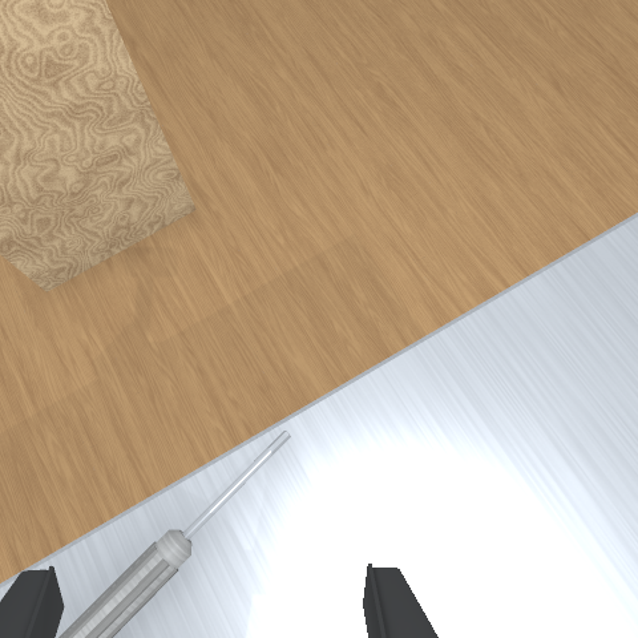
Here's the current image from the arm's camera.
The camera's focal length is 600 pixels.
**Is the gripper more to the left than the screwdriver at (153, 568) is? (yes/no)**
No

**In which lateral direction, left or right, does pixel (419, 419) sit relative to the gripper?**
right

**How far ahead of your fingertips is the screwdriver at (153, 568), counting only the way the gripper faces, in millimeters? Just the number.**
67

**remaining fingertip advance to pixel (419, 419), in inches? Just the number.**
4.3

